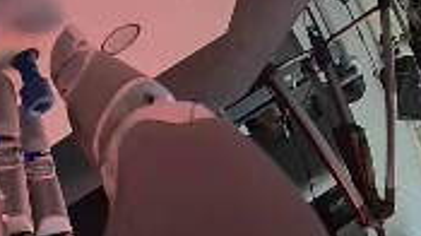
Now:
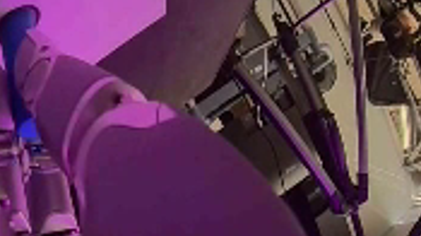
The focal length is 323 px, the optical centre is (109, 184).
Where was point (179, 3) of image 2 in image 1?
[236, 23]
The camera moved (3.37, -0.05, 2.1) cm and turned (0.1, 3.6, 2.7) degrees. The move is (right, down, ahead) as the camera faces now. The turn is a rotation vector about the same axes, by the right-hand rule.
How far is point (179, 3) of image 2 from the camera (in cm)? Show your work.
Same point in image 1: (236, 23)
Lens distortion: too large to triangulate
Depth by eye ≈ 23.4 cm
